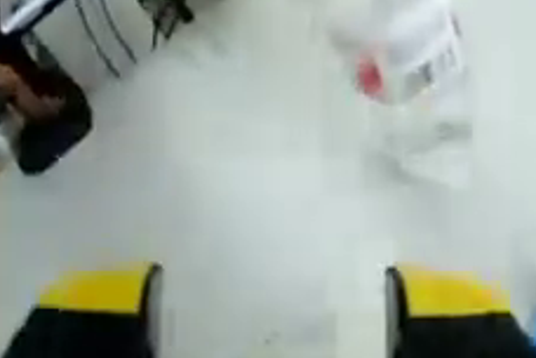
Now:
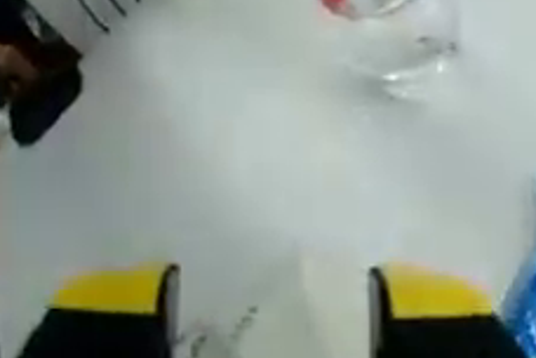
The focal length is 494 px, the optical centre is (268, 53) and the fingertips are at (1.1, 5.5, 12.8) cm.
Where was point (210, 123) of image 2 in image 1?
[225, 181]
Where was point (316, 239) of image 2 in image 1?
[326, 298]
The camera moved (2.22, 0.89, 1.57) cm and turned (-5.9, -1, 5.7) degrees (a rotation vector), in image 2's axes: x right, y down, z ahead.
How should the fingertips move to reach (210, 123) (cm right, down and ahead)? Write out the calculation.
In image 1: (225, 181)
Lens distortion: small
Without the rotation = (225, 181) rotated by (5.9, 1, -5.7) degrees = (245, 131)
Disparity in x = 245 - 210 = 35 px
Pixels from centre = 245 - 268 = -23 px
Depth = (focal length * move right - pixels from centre * move ahead) / disparity = (494 * 2.22 - (-23) * 1.57) / 35 = (1096.68 - (-36.11)) / 35 = 1132.79 / 35 = 32.4 cm
Right of the camera = (x - centre x) * depth / focal length = (210 - 268) * 32.4 / 494 = -3.8 cm
Down from the camera = (y - centre y) * depth / focal length = (123 - 53) * 32.4 / 494 = 4.6 cm
From the fingertips = (right, down, depth) - fingertips = (-3.8, 4.6, 32.4) - (1.1, 5.5, 12.8) = (-4.9, -0.9, 19.6) cm
Between the fingers? no
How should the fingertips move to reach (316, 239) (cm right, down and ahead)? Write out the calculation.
In image 1: (326, 298)
Lens distortion: too large to triangulate
Depth by eye ≈ 21.9 cm
Right of the camera ≈ 2.2 cm
Down from the camera ≈ 8.7 cm
From the fingertips = (right, down, depth) - fingertips = (2.2, 8.7, 21.9) - (1.1, 5.5, 12.8) = (1.1, 3.2, 9.1) cm
Between the fingers? no
